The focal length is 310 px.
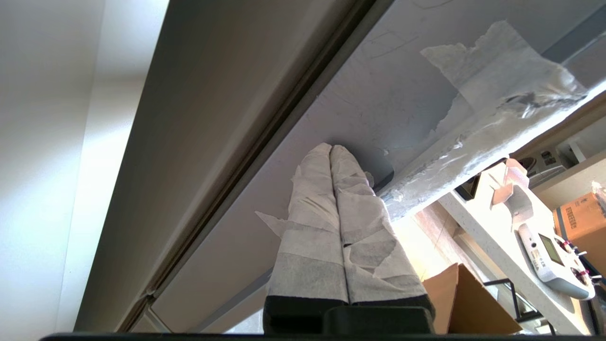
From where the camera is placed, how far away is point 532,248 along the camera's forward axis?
0.703 m

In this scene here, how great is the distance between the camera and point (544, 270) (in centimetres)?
65.9
